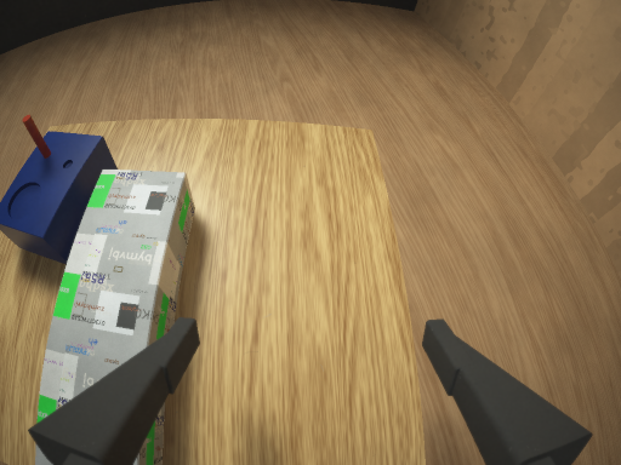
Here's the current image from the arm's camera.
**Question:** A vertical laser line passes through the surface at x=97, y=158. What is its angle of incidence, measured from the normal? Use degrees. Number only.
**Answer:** 89

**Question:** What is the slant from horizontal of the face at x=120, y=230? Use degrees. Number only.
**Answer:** 0

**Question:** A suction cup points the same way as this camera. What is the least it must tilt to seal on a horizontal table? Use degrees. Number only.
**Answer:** 31

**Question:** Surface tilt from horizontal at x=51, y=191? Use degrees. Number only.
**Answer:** 0

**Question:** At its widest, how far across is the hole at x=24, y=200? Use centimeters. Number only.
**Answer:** 3.3

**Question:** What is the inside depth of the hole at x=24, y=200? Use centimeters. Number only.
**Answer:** 0.4

